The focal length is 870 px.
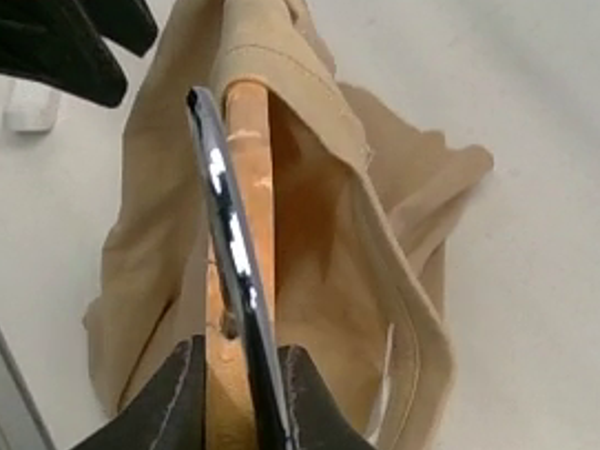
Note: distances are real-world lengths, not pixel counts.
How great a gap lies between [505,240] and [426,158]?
7.7 centimetres

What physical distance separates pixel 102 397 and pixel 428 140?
27.5cm

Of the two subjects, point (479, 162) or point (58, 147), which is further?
point (58, 147)

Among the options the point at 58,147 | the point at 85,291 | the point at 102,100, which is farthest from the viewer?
the point at 58,147

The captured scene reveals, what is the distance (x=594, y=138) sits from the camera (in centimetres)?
60.5

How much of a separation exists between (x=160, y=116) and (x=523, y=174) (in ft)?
1.116

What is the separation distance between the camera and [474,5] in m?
0.671

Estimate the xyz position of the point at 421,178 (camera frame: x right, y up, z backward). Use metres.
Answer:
(0.081, 0.031, -0.582)

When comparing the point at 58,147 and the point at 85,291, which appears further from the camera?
the point at 58,147

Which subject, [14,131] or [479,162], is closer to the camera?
[479,162]

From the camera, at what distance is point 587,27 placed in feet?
2.144

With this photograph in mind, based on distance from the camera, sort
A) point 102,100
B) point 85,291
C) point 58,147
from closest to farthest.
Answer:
point 102,100
point 85,291
point 58,147

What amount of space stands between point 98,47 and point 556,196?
380mm

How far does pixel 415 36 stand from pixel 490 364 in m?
0.263

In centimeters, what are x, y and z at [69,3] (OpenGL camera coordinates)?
(-7.4, 7.1, -28.0)

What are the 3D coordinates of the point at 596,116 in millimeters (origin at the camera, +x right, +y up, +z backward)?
(208, 76, -614)

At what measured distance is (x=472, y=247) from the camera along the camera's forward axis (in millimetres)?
572

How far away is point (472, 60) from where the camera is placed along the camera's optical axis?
64.6cm

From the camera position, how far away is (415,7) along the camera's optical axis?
67.6 cm

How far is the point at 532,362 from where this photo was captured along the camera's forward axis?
530 millimetres

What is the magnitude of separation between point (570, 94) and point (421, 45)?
0.374 feet

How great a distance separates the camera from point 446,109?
0.627 metres

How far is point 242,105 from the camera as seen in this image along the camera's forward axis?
0.719 feet
